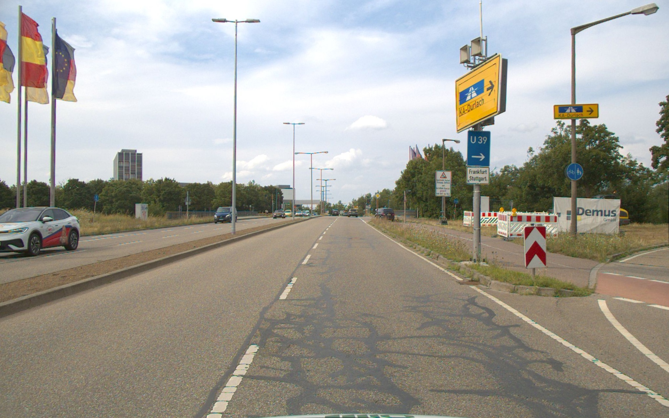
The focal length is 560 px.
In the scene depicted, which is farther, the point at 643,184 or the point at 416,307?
the point at 643,184

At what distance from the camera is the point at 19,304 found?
7.85m

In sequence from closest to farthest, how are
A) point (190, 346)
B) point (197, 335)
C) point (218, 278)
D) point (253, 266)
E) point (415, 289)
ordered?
point (190, 346)
point (197, 335)
point (415, 289)
point (218, 278)
point (253, 266)

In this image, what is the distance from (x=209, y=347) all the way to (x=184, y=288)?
4493 mm

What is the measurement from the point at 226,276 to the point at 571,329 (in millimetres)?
7306

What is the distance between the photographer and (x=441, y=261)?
53.6 ft

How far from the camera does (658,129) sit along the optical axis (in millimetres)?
45116

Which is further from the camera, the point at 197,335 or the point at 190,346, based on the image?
the point at 197,335

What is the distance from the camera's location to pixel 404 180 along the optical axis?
79.9 m

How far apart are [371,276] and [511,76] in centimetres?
589

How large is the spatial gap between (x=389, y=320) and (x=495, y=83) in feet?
26.3

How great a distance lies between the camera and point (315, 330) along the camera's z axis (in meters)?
6.96

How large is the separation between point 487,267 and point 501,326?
502 cm

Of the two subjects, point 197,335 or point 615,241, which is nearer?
point 197,335

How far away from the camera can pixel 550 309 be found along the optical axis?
8603 mm

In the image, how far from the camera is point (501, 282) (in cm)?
1082

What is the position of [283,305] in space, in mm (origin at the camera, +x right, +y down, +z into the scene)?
(-872, 1460, 8629)

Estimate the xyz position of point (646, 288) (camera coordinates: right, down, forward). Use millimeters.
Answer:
(6250, 1610, 11463)

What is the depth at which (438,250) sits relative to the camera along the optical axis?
1793 centimetres

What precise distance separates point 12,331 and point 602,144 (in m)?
56.6

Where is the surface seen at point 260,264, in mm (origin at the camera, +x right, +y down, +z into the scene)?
(-2059, 1465, 14633)

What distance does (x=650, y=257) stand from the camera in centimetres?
1986

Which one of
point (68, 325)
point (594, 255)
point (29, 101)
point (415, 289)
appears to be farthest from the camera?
point (29, 101)
